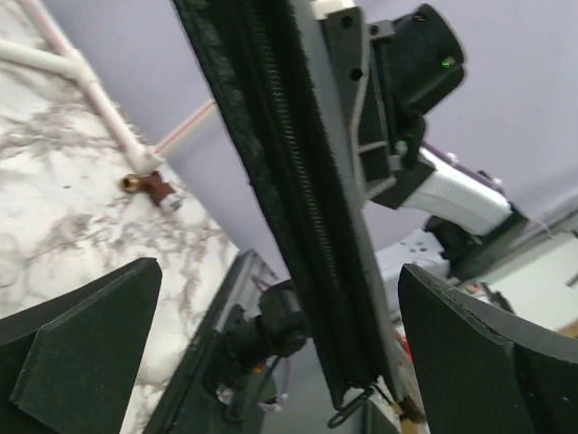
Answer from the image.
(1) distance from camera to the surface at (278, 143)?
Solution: Approx. 11.4 centimetres.
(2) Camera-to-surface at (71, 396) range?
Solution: Approx. 9.1 centimetres.
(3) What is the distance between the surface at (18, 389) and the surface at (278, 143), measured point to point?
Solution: Approx. 8.1 centimetres.
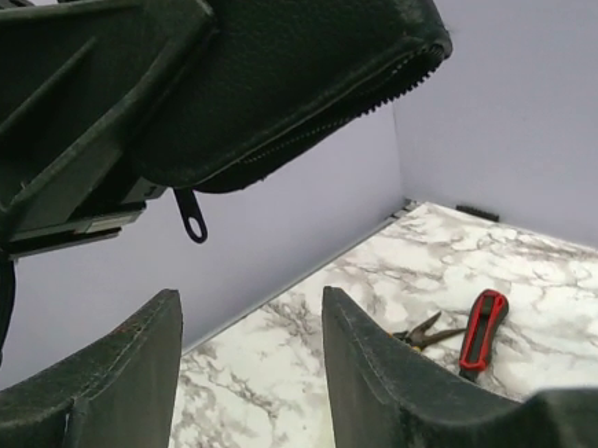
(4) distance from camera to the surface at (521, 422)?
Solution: Approx. 3.6 centimetres.
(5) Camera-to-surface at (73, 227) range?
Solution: Approx. 16.6 centimetres.
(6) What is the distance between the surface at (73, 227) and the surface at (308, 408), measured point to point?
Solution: Approx. 49.9 centimetres.
